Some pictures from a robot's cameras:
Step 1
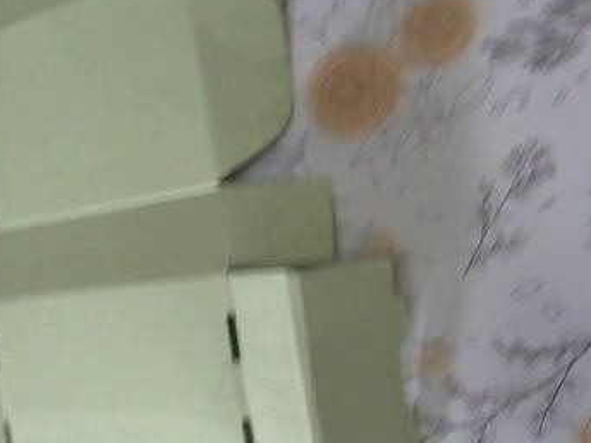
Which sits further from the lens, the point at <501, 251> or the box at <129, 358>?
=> The box at <129, 358>
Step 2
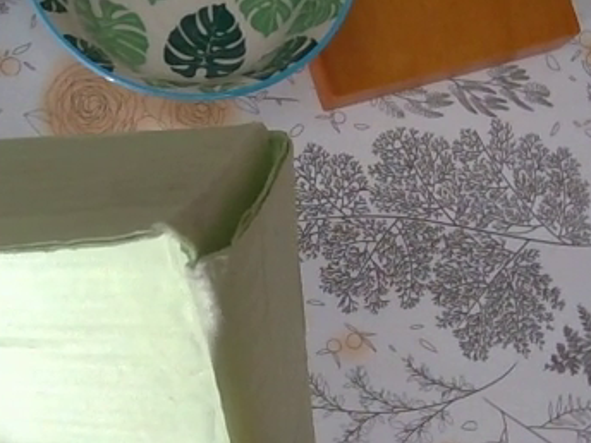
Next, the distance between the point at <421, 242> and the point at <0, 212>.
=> 0.228 m
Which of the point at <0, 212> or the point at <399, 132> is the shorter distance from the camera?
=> The point at <0, 212>
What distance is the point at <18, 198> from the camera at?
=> 0.098 m
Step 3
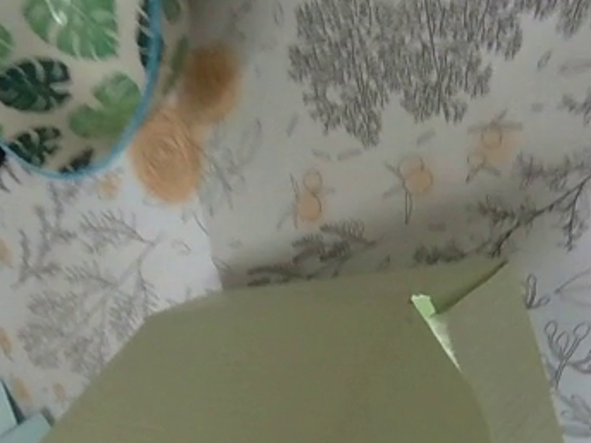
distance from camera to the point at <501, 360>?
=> 0.199 m
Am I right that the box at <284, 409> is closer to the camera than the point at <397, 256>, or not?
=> Yes
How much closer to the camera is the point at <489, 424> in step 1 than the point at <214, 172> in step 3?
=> 0.042 m
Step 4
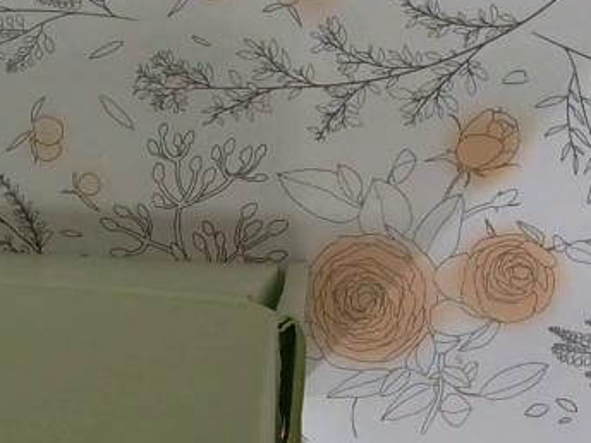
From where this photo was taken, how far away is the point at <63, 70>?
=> 0.199 m
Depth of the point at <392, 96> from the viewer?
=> 0.198 m
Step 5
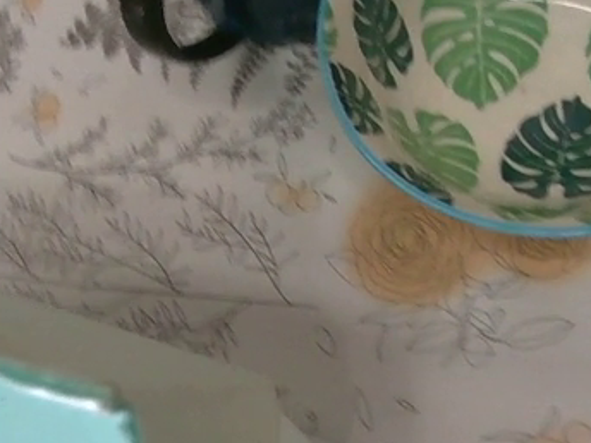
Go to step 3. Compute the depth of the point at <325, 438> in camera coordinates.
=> 0.155 m
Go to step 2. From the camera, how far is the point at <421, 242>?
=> 0.299 m
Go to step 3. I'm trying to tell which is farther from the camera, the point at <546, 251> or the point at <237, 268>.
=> The point at <237, 268>
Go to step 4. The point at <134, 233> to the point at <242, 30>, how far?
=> 0.068 m
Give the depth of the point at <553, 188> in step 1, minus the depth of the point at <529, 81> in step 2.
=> -0.074 m
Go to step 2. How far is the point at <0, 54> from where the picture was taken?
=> 0.274 m
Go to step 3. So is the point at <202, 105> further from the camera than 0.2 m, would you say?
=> Yes
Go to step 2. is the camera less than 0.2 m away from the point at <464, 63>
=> No
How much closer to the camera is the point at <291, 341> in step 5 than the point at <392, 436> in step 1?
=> 0.035 m
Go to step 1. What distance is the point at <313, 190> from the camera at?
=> 0.285 m
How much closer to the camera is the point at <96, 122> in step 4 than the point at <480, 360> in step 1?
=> 0.057 m
